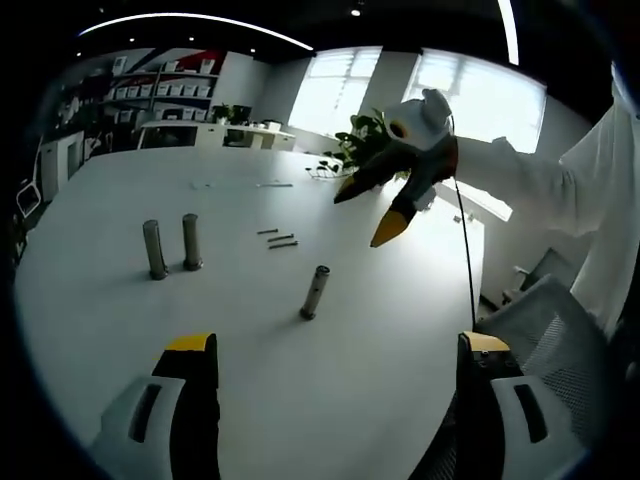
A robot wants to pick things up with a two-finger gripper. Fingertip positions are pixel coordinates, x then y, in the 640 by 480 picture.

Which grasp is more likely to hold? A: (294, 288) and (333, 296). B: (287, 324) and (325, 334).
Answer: A

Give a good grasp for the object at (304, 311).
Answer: [[301, 289], [326, 296]]

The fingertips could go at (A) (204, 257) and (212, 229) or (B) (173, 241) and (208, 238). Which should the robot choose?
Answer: B

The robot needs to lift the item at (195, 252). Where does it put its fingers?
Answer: [[174, 242], [206, 240]]

